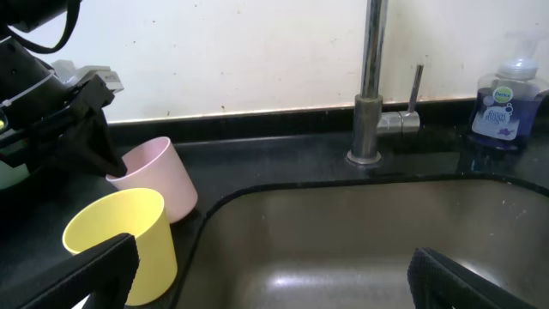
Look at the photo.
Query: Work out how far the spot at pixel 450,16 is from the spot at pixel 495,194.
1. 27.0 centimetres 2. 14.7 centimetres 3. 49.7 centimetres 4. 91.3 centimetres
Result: 1. 27.0 centimetres
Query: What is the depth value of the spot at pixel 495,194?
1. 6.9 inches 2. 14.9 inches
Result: 2. 14.9 inches
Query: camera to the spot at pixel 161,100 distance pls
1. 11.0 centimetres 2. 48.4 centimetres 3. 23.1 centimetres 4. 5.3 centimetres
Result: 2. 48.4 centimetres
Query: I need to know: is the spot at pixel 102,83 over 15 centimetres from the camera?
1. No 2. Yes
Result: 2. Yes
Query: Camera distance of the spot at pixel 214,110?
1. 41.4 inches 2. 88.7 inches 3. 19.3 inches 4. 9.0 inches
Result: 3. 19.3 inches
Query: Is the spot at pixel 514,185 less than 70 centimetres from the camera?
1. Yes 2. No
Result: 1. Yes
